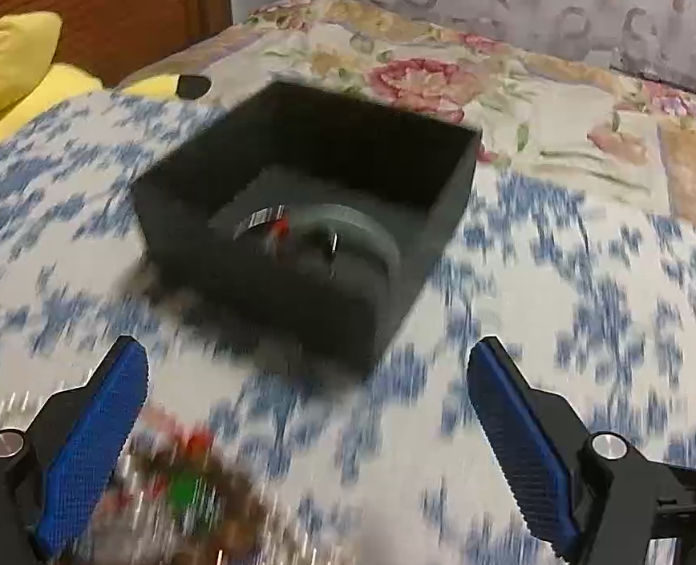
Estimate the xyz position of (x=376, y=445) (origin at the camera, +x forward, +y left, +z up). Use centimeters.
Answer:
(18.7, -1.2, -6.4)

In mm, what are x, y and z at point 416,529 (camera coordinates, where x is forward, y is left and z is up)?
(164, -26, -91)

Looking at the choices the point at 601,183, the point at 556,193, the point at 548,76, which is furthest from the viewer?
the point at 548,76

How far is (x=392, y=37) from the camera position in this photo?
3.917 feet

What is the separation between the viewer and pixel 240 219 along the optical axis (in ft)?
0.897

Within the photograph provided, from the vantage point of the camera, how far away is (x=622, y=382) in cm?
20.3

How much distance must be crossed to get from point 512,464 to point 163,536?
11.3 cm

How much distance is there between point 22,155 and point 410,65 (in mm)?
965

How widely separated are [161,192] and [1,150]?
239mm

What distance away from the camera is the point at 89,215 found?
0.276 metres

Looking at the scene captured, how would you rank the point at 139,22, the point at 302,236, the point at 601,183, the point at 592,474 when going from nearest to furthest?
the point at 592,474 → the point at 302,236 → the point at 601,183 → the point at 139,22

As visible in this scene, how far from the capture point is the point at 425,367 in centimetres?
21.2

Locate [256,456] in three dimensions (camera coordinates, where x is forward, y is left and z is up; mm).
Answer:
(182, 34, -69)

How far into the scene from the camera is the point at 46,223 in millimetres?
271

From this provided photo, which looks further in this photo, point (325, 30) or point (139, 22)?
point (325, 30)

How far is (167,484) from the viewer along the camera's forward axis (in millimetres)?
156

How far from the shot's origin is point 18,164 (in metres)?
0.318

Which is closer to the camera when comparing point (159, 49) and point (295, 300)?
point (295, 300)

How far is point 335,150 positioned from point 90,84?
0.527 m

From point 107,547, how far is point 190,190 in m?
0.177

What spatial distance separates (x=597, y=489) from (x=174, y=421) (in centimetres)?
16.6

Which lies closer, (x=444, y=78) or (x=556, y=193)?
(x=556, y=193)

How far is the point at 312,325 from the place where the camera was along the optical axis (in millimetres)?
198
